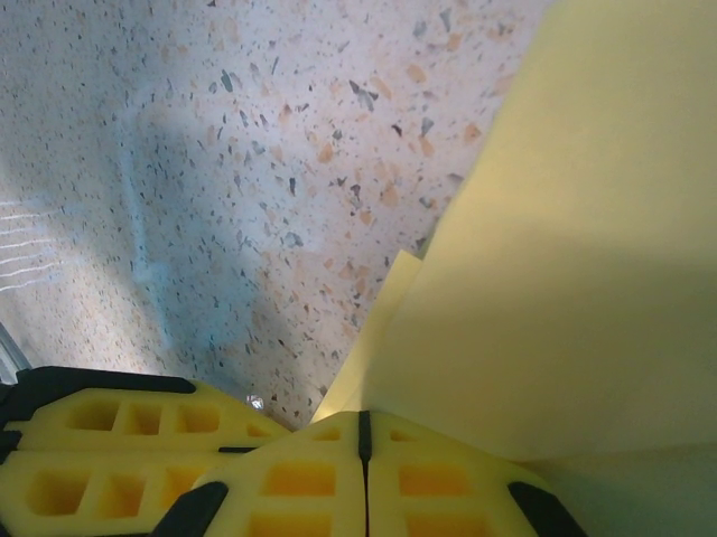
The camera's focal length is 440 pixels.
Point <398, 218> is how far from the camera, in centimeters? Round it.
~8 cm
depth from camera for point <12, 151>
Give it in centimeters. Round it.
~24 cm
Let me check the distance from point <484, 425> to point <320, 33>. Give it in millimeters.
~73 mm
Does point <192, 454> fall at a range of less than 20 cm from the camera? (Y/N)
Y
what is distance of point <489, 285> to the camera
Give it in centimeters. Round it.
~7 cm
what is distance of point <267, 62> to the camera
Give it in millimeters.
~87 mm
